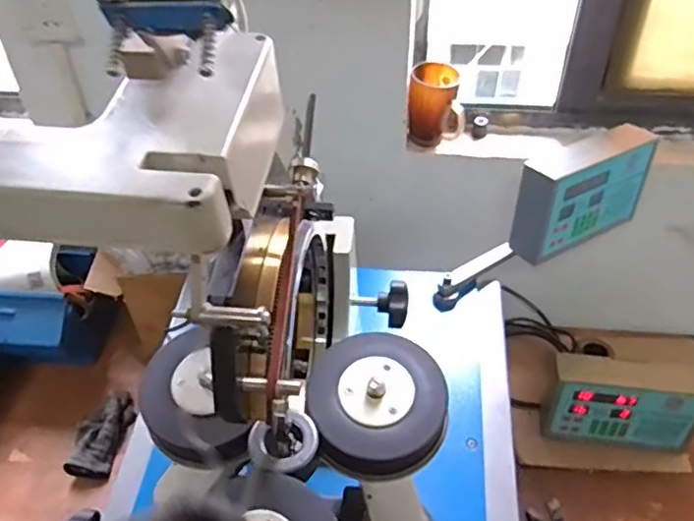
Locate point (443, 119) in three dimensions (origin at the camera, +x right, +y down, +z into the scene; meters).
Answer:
(0.157, -0.228, 0.963)

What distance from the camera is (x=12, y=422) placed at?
1009 millimetres

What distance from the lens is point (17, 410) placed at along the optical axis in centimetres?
101.3

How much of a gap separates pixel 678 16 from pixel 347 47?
519mm

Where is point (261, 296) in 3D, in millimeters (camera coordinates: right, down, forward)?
(-74, 31, 515)

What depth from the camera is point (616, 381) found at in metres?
0.906

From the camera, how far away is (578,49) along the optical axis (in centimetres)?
92.6

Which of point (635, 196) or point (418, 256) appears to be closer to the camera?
point (635, 196)

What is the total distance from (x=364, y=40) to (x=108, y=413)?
2.445 ft

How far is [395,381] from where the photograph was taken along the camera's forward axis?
56.4 cm

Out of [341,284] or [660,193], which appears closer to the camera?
[341,284]

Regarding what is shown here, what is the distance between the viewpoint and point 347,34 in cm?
91.5

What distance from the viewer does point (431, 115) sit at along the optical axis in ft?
3.100

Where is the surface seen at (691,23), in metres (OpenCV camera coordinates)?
(0.534, -0.368, 0.922)

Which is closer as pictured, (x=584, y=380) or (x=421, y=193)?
(x=584, y=380)

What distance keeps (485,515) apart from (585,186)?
0.462 metres

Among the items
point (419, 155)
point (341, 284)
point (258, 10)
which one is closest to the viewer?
point (341, 284)

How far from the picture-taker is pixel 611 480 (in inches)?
37.44

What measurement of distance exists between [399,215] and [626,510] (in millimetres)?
586

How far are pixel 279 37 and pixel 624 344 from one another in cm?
80.9

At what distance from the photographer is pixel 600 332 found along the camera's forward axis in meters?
1.142

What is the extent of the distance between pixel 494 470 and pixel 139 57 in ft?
2.128

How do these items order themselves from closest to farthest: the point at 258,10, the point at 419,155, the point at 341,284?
the point at 341,284, the point at 258,10, the point at 419,155
